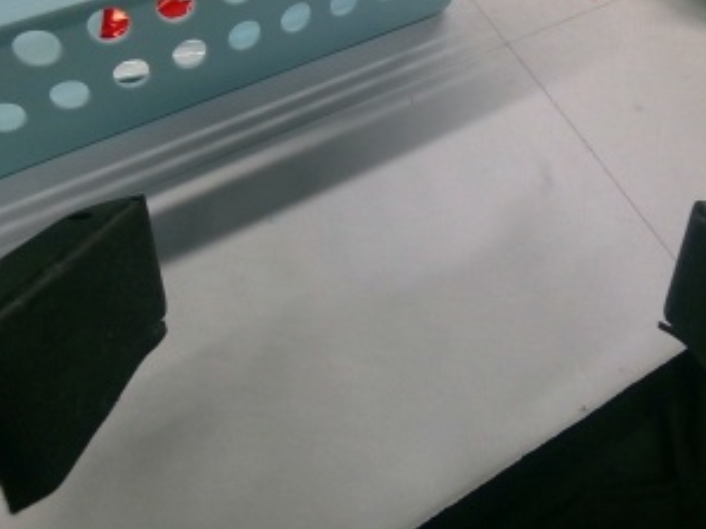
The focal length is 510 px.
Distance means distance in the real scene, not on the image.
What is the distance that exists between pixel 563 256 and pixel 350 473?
8.3 centimetres

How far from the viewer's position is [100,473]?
0.12m

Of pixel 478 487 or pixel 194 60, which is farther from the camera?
pixel 194 60

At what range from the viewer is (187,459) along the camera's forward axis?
4.72 inches

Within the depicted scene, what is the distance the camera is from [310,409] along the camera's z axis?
125 mm

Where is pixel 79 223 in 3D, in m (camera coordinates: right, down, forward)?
(-0.039, -0.006, 0.075)

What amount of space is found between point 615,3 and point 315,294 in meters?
0.15

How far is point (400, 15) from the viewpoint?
0.16 metres

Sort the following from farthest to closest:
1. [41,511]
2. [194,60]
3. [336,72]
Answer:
[336,72], [194,60], [41,511]

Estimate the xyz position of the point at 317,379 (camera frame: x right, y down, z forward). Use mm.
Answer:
(-9, 28, 128)

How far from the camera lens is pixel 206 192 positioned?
0.14 metres

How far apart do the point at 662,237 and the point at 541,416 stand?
68 mm

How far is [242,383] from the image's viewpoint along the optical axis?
0.13m

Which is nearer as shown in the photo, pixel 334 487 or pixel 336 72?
pixel 334 487

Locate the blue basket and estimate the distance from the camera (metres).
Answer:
(57, 86), 0.127 metres

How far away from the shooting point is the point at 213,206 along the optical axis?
14.3 cm

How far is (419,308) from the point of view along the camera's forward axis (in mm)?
135

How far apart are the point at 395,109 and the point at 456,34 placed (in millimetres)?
39
